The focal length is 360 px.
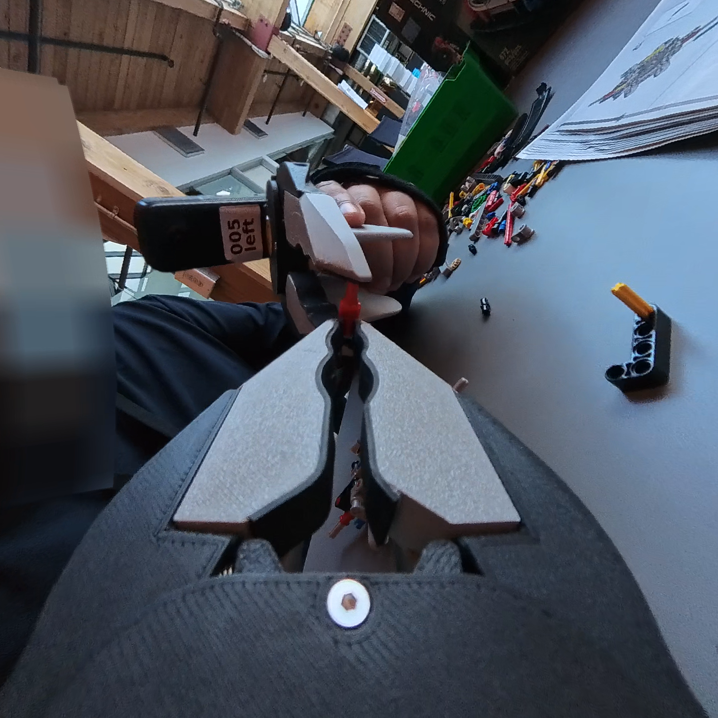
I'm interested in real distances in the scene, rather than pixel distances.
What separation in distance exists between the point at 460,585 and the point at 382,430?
3.7 centimetres

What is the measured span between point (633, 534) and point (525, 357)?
3.84 inches

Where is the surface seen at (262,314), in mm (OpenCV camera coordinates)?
(-136, -62, 482)

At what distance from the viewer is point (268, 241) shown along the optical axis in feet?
0.853

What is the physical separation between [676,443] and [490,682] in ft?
0.328

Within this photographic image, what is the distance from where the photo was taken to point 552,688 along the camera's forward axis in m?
0.044

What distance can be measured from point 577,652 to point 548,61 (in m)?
0.685

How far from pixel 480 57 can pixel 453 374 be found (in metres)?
0.679

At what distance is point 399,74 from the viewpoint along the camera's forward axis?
12.888 ft

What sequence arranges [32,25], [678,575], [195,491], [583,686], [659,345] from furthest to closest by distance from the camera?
[32,25] > [659,345] > [678,575] > [195,491] > [583,686]

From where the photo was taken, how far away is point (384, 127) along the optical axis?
2944mm

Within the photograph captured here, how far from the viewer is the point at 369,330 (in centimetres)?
12.4

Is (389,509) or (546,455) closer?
(389,509)

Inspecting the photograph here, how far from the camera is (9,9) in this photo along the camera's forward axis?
2.214 m

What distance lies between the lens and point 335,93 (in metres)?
4.760

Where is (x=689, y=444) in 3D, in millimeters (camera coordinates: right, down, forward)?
(92, 24, 104)

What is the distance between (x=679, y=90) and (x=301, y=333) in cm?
22.3

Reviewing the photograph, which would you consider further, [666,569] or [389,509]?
[666,569]

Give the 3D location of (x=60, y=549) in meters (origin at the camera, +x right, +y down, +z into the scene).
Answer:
(-0.215, 0.135, 0.248)

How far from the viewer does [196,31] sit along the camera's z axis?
3823 millimetres

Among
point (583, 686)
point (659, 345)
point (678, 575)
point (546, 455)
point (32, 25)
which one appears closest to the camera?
point (583, 686)

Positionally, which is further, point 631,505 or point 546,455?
point 546,455

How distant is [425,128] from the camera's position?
0.497 m
